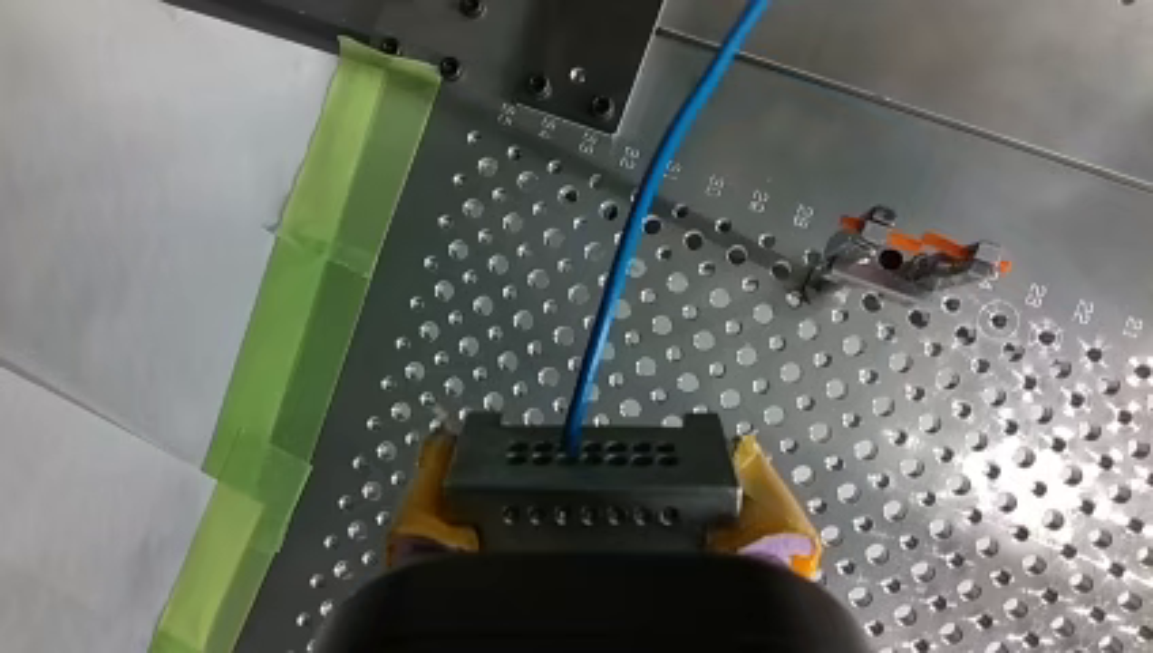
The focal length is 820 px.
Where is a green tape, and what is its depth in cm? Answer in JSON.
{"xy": [382, 91], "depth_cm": 38.0}
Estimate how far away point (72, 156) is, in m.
0.406
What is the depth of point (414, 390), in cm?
38.1
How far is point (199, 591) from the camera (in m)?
0.398
